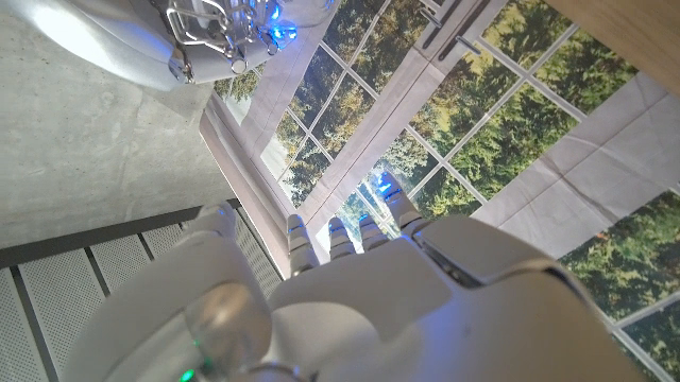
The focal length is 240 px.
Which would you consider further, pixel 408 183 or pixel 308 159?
pixel 308 159

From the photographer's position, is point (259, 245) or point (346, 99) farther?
point (259, 245)

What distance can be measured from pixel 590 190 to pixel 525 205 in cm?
9.2

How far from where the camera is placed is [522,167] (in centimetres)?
45.5

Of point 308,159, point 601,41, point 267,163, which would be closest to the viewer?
point 601,41

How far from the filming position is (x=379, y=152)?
1.967 ft

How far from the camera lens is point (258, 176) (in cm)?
84.4

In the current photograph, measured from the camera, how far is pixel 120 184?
1056 millimetres

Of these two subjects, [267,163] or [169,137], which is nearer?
[267,163]

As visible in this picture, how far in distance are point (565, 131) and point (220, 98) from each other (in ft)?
3.35

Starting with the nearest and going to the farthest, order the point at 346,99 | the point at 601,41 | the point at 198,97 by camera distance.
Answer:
the point at 601,41 < the point at 346,99 < the point at 198,97

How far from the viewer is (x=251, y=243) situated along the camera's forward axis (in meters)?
1.55

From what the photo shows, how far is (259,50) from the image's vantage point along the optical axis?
19.8 cm

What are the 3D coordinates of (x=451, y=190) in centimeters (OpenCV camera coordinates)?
(25.6, -1.2, 52.2)

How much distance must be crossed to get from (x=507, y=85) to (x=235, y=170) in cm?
83.7

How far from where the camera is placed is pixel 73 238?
108.5cm

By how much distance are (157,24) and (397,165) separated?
505mm

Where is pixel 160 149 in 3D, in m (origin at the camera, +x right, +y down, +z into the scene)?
(-0.771, -0.194, 1.055)

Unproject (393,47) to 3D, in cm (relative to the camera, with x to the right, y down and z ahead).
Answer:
(13.7, -31.9, 55.2)

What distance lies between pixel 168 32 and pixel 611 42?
1.936ft

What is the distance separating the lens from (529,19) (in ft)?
1.40

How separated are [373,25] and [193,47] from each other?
523 millimetres

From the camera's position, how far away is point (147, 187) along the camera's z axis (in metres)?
1.16
